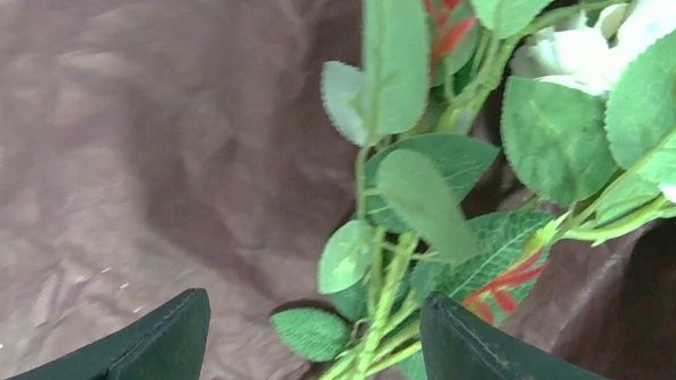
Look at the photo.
[request] For a vector drawn from the stem at pixel <364, 352> to the flower at pixel <574, 55> in image coordinates, does its horizontal component point right or left?
[reply] Right.
[request] If the stem at pixel <364, 352> tows the flower at pixel <574, 55> behind it, which way is the pair heading in the image, right or left?
[reply] Left.
